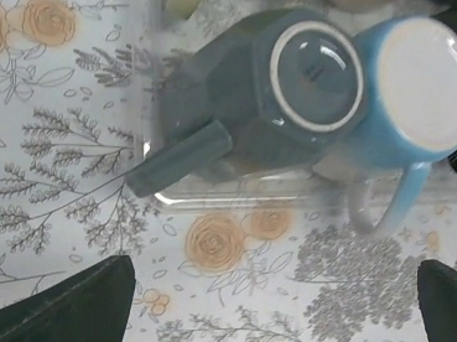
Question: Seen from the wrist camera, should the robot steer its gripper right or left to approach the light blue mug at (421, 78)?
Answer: right

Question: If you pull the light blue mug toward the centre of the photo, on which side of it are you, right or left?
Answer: left

